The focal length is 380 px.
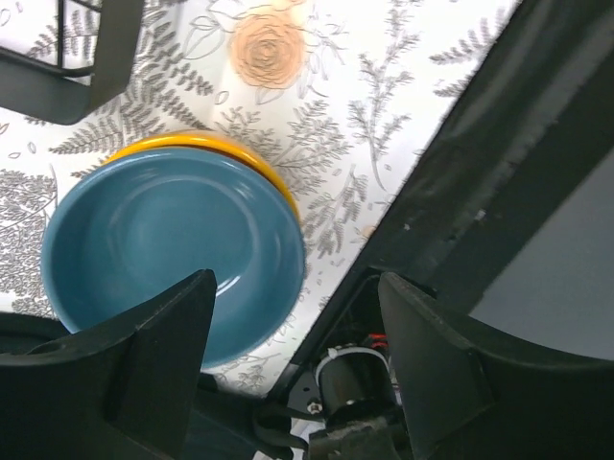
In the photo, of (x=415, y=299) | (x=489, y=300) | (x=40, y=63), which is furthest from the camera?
(x=489, y=300)

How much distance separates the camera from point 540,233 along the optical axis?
28.8 cm

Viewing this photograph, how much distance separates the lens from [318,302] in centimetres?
30.7

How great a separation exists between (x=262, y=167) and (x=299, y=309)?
163 millimetres

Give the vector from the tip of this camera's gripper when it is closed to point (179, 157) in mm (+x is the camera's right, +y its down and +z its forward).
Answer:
(-47, -49, 2)

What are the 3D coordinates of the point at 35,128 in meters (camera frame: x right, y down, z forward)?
(-0.151, -0.060, 0.212)

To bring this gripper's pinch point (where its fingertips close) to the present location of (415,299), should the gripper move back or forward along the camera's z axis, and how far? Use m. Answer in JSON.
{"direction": "back", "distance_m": 0.040}

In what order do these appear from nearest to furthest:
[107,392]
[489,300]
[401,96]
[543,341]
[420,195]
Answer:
1. [107,392]
2. [401,96]
3. [420,195]
4. [489,300]
5. [543,341]

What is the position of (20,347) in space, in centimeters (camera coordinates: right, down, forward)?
(-20.9, 8.5, 27.8)

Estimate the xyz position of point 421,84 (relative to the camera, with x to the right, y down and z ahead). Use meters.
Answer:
(0.071, -0.087, 0.218)

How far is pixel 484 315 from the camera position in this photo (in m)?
0.335

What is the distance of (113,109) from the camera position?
0.692 ft

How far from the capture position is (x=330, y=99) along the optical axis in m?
0.218

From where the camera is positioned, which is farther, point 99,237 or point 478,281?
point 478,281

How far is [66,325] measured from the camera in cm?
17.0

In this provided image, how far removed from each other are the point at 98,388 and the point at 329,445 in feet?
0.721

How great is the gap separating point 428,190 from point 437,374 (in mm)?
193

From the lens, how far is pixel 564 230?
0.289 metres

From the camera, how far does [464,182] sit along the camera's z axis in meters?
0.258

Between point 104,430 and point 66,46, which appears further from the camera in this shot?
point 66,46

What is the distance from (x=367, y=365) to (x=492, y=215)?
15.4cm

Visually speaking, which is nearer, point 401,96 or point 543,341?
point 401,96

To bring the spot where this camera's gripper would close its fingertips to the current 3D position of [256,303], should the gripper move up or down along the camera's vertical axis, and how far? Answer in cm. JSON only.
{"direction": "down", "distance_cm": 2.1}

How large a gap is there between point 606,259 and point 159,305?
36.0 cm

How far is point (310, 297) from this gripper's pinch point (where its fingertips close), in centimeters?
15.8

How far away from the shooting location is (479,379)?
0.066 metres

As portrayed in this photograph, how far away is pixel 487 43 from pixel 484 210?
0.113 meters
